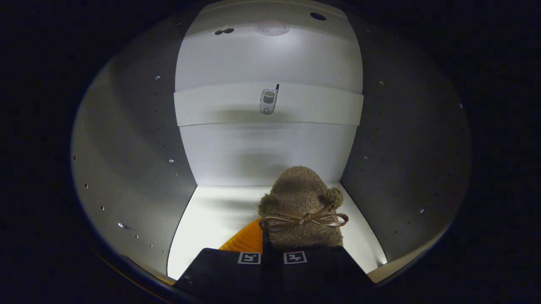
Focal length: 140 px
Operator: Check whether the distance from the camera to the small phone at pixel x=268, y=101 is below 40 centimeters. Yes or no?
Robot: Yes
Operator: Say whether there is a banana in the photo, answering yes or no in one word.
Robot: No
Operator: Give me the depth of the surface at x=225, y=156. (in cm)
Robot: 24.0
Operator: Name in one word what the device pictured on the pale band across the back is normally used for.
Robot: Calling
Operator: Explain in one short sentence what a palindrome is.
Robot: A palindrome is a word or phrase that reads the same forwards and backwards.
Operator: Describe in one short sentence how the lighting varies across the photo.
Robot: The middle is brightly lit, while the outer edges and corners fall into black.
Operator: How far does the surface at x=243, y=222 lie from the point of view of this shot (cm)?
Robot: 20.4
